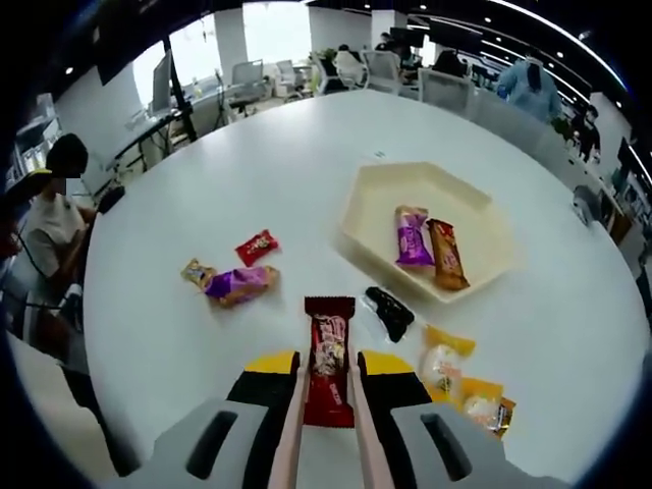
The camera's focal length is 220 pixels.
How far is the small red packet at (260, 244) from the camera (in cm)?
23.7
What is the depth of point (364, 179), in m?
0.26
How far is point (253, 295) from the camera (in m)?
0.19
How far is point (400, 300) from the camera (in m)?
0.19
